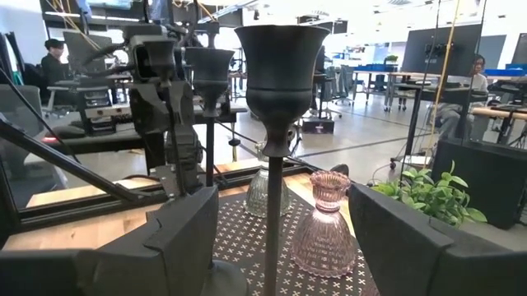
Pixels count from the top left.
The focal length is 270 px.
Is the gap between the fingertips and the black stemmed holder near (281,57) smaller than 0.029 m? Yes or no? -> No.
